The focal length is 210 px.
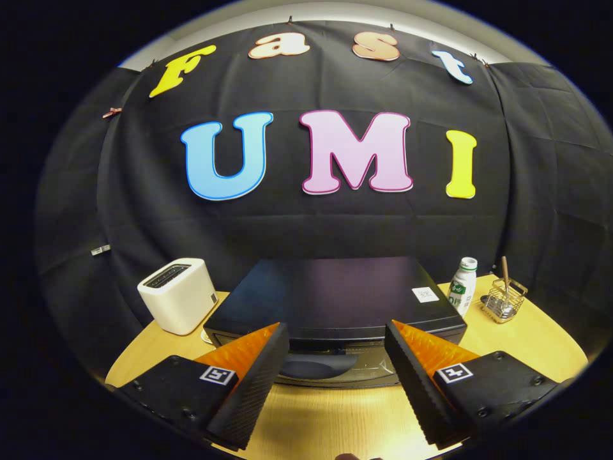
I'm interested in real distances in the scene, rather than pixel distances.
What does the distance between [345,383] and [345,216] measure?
52.7cm

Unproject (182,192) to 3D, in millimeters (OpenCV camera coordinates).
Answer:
(-422, -146, 609)

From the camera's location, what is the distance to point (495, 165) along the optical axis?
0.601m

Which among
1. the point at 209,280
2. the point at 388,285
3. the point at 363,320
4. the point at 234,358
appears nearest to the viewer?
the point at 234,358

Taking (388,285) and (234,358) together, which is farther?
(388,285)

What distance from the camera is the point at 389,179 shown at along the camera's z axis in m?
0.624

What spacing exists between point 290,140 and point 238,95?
290mm

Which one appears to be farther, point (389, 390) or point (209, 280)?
point (209, 280)

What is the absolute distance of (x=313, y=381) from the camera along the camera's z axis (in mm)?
244

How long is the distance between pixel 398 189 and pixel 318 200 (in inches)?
10.64

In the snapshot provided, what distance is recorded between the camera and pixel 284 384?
0.276 meters

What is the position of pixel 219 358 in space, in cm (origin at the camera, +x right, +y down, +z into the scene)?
(-5.1, 7.7, 8.5)

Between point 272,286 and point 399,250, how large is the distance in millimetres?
528

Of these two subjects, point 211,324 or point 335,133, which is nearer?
point 211,324

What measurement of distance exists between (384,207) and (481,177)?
1.604ft

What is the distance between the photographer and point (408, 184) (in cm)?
62.7

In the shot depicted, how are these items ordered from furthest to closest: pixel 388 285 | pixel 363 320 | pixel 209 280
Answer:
1. pixel 209 280
2. pixel 388 285
3. pixel 363 320

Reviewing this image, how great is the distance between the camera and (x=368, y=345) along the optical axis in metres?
0.182

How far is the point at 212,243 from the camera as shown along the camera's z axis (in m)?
0.657

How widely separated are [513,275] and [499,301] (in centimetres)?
61.6

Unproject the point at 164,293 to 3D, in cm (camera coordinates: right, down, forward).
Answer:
(-31.8, 14.9, 35.8)

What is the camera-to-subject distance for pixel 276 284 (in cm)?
31.5

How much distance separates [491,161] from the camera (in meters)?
0.597
